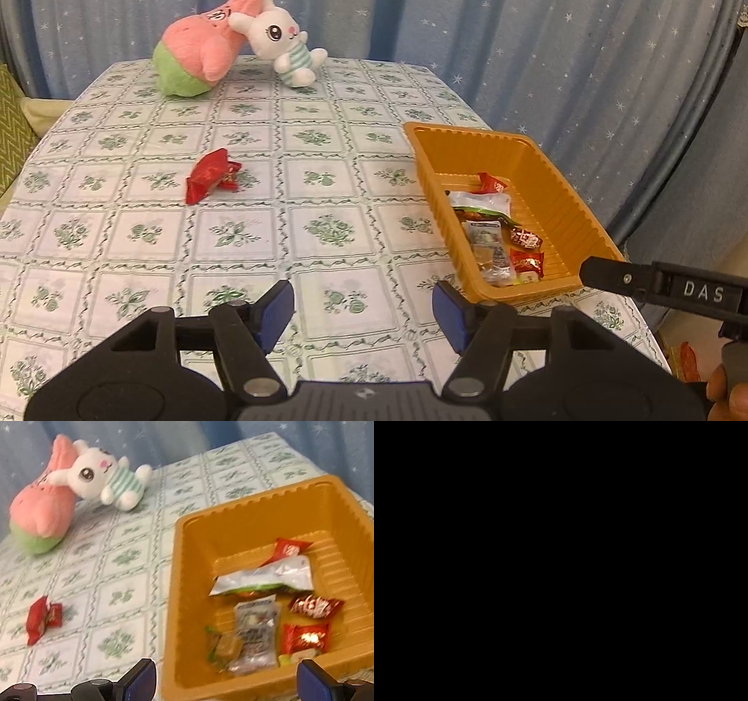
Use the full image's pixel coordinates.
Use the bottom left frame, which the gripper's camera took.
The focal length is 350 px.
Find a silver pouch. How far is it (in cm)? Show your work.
Location: (265, 580)
Endpoints: (218, 577), (311, 572)
Apparent span = √((311 - 218)² + (577 - 572)²) = 93 px
Real span ≈ 10.3 cm
Depth = focal length · real span / apparent span = 350 · 10.3 / 93 = 38.8 cm
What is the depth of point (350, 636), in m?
0.311
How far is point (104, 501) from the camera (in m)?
0.633
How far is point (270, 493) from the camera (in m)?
0.425
